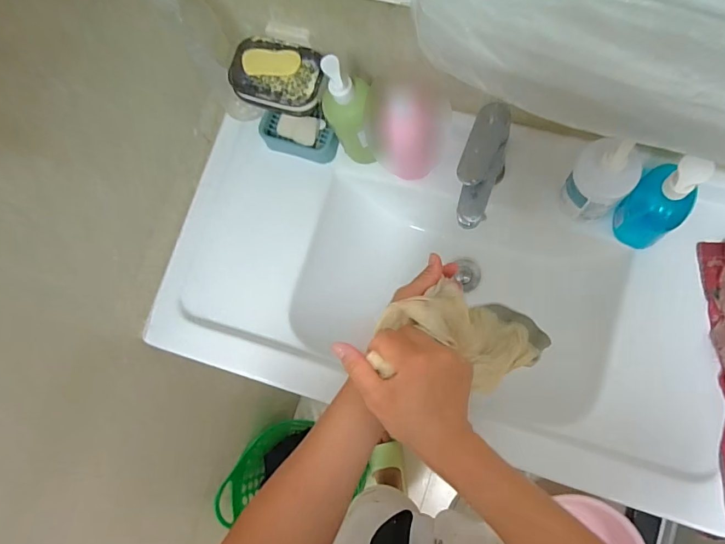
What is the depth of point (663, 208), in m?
0.511
